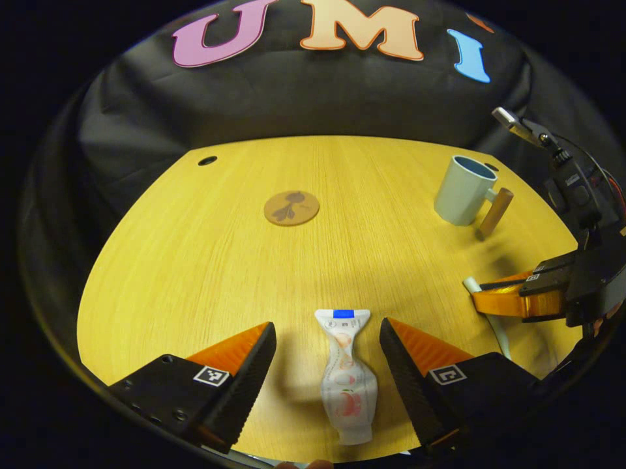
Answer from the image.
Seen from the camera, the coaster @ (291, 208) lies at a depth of 28.4 centimetres.
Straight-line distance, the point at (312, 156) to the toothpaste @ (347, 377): 43.5 centimetres.
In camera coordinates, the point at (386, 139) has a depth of 52.0 centimetres.
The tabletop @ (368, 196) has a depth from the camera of 30.5 centimetres.
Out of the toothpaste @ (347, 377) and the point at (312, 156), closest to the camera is the toothpaste @ (347, 377).
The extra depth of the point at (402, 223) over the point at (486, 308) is 12.0 centimetres.
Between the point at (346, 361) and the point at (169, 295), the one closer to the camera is the point at (346, 361).
